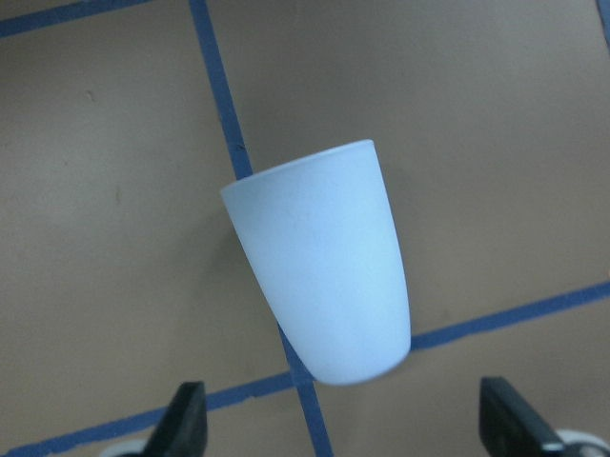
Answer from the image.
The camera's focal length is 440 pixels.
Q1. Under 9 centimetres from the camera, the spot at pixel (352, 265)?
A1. No

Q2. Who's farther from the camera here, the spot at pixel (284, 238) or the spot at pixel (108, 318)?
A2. The spot at pixel (108, 318)

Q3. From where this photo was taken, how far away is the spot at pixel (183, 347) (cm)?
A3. 24.9 centimetres

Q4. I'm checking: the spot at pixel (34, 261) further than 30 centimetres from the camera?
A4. No

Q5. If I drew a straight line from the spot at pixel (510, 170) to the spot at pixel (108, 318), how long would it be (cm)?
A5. 24.9 centimetres

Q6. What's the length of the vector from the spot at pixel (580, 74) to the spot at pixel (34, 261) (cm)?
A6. 33.9 centimetres

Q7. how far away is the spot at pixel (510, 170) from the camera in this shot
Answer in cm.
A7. 26.5 centimetres

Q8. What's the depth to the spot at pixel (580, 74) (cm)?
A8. 27.0 centimetres

